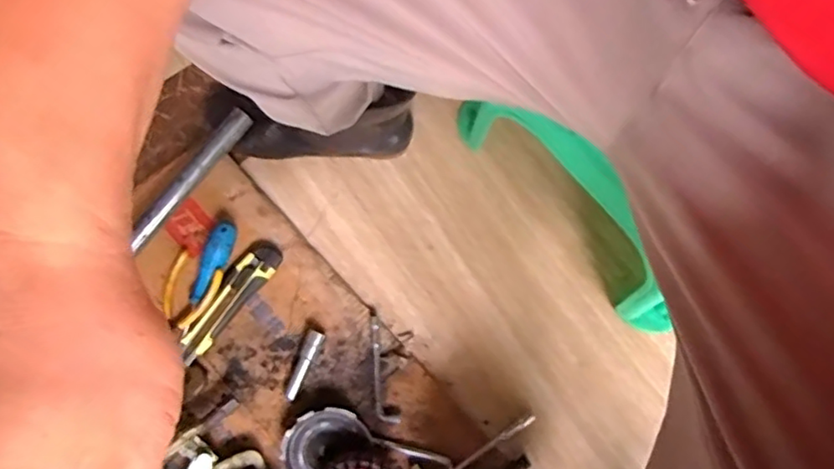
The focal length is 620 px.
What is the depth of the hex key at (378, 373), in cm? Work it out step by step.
Edge pixels: (369, 308), (394, 424)
True size ~ 13.1 cm
Size in the image = sqrt((394 - 369)**2 + (424 - 308)**2) = 119 px
Distance = focal length * true size / size in the image = 620 * 13.1 / 119 = 68.3 cm
